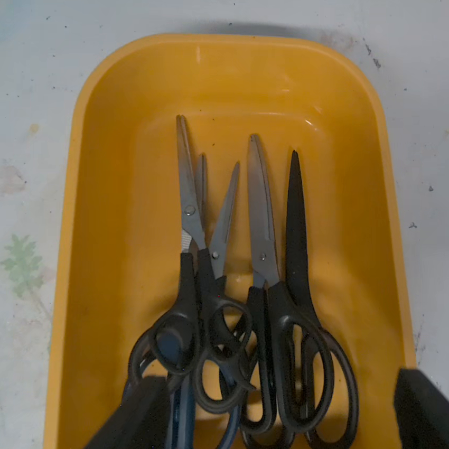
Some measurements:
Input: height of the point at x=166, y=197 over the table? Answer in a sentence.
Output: The point at x=166, y=197 is 0.0 inches above the table.
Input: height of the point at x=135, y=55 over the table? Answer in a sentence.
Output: Relative to the table, the height of the point at x=135, y=55 is 2.5 inches.
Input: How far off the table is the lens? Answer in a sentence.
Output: The camera is 9.6 inches above the table.
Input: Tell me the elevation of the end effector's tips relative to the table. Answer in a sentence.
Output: The tool tip's height over the table is 5.5 inches.
